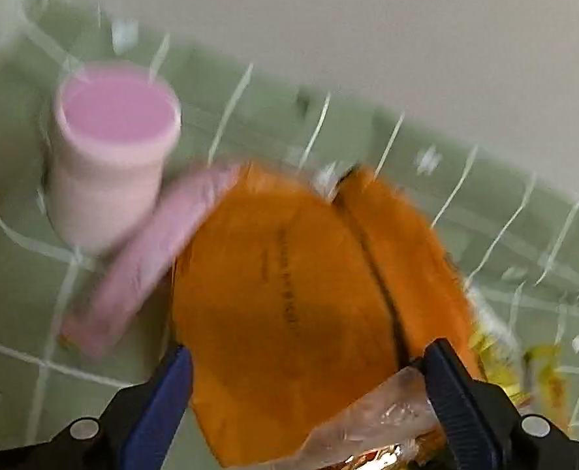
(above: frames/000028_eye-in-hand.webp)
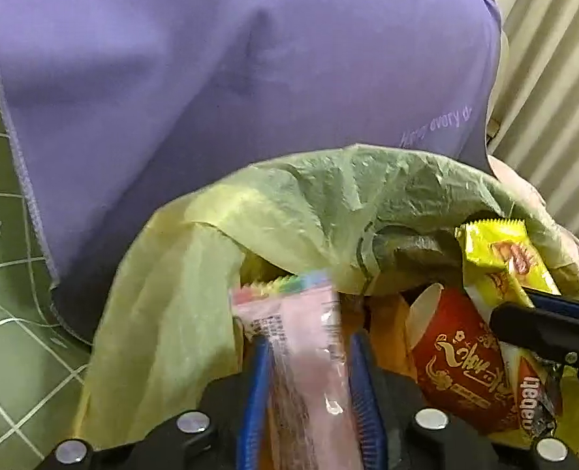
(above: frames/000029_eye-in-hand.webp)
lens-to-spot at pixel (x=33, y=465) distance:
15 cm.
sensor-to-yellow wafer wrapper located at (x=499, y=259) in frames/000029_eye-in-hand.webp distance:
16 cm.
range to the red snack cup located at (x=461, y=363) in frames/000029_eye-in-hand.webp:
17 cm.
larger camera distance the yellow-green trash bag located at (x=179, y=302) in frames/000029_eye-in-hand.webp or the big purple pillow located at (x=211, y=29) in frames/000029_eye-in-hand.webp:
The big purple pillow.
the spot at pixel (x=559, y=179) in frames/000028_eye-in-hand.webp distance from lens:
24 cm.
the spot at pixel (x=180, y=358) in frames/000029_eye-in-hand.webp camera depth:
12 cm.
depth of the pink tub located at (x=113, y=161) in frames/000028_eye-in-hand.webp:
13 cm.
